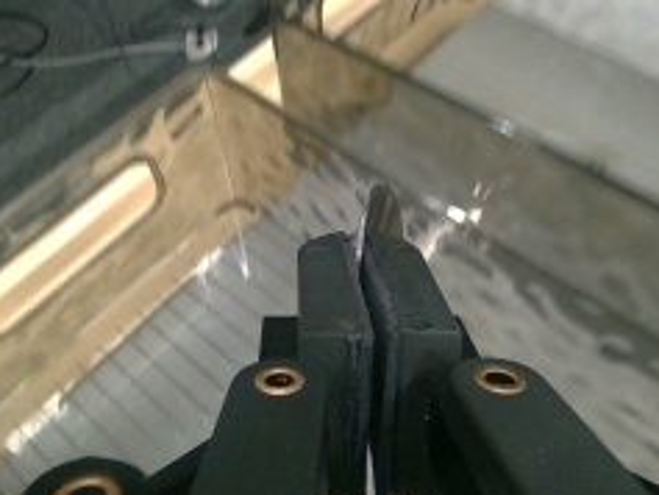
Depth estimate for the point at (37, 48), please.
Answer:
~135.5 cm
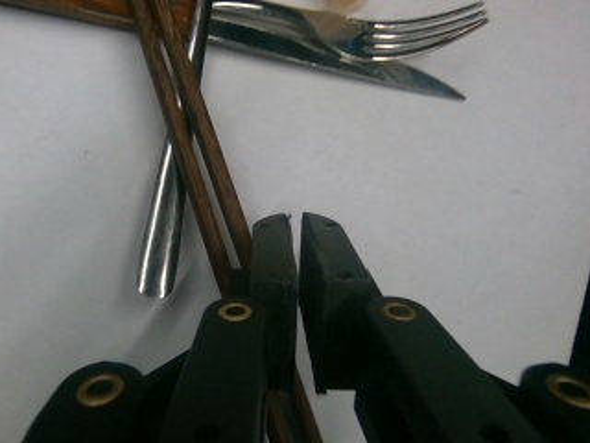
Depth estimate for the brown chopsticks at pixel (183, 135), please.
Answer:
~12.0 cm
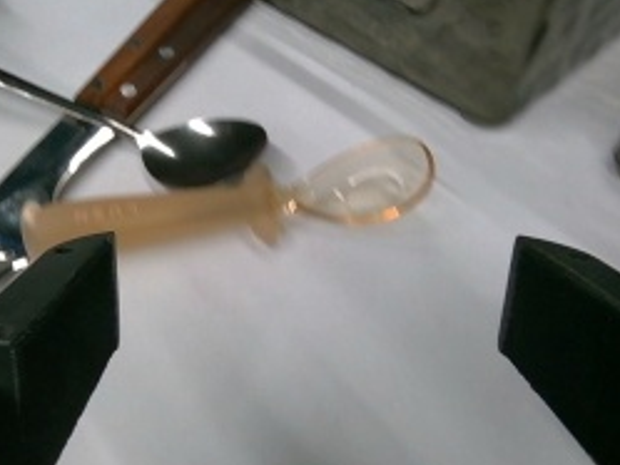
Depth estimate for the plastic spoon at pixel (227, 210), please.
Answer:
~16.8 cm
